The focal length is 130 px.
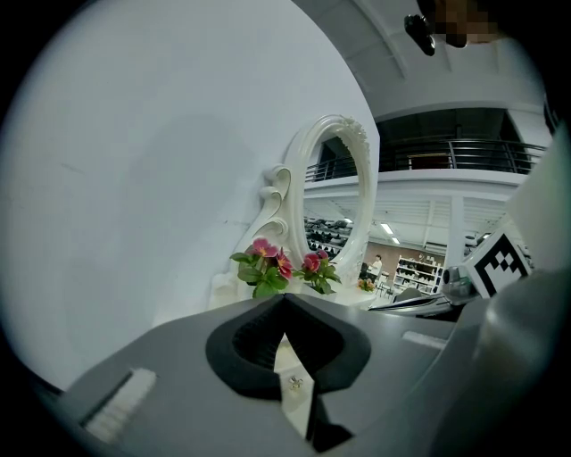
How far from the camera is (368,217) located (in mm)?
633

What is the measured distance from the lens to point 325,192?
345.8 cm

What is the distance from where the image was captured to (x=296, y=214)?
1.087 feet

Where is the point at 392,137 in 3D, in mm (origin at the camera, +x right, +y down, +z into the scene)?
(2970, -2521, 2746)

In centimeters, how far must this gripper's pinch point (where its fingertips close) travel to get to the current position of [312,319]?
4.1

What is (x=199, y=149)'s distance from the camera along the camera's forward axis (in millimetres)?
225

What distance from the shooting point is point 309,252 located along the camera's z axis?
368 mm

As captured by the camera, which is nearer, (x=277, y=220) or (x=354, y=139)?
(x=277, y=220)

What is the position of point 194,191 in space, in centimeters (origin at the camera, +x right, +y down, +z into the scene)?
(-18.2, -7.4, 23.6)

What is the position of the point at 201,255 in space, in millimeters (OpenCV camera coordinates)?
(-178, 58, 254)

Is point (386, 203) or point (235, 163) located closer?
point (235, 163)

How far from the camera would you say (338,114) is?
1.320 ft

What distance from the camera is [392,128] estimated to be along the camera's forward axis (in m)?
2.70

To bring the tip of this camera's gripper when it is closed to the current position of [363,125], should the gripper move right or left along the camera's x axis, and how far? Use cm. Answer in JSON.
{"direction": "right", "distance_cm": 46.8}

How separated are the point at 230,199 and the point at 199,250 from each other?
0.13 metres

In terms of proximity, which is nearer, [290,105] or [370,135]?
[290,105]

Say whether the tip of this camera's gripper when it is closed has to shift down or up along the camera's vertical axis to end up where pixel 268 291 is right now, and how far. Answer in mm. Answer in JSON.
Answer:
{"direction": "down", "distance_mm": 41}

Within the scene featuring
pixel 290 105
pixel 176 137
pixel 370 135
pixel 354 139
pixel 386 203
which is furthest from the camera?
pixel 386 203

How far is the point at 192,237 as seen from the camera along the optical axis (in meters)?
0.24

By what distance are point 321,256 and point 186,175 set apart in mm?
349

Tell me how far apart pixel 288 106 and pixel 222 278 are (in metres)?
0.50

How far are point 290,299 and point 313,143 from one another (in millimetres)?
388

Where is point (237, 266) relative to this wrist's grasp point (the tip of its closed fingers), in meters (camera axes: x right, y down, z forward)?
(-0.109, 0.028, 0.160)

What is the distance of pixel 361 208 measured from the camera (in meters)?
0.64

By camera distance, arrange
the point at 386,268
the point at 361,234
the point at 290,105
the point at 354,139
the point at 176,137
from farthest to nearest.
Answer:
the point at 386,268
the point at 361,234
the point at 354,139
the point at 290,105
the point at 176,137

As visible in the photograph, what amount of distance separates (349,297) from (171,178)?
0.66 meters

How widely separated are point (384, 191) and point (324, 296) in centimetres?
319.4
